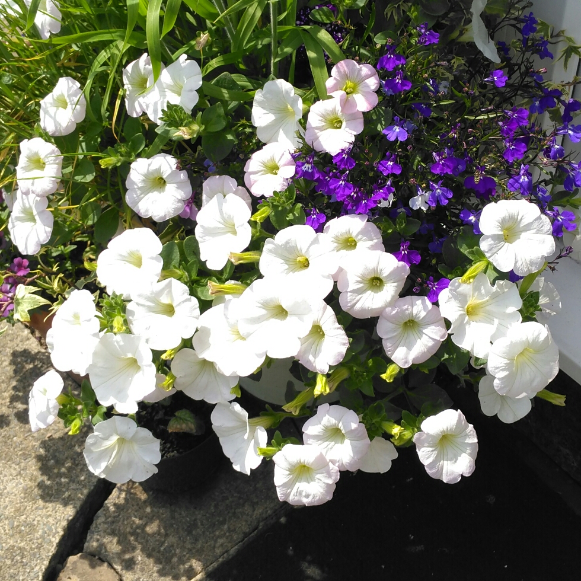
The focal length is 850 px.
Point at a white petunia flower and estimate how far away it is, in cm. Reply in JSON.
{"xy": [74, 333], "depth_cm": 70.3}
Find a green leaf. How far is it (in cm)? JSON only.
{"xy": [316, 63], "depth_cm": 74.2}
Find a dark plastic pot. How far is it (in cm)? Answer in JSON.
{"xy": [188, 468], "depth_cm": 94.5}
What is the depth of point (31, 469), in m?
1.00
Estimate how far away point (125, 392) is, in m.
0.69
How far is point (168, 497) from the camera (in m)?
0.98
